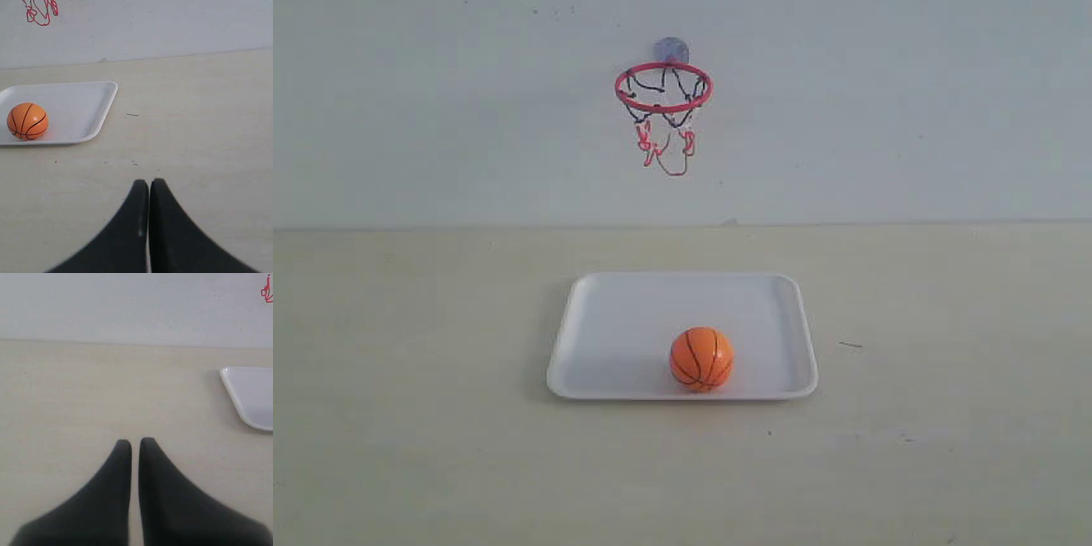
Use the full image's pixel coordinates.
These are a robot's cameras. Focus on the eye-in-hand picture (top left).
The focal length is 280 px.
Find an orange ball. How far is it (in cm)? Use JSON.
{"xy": [27, 120], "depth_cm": 42.3}
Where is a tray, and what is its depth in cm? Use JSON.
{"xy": [84, 102], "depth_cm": 53.7}
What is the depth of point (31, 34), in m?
0.675
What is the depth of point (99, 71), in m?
0.650
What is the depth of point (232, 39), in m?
0.631
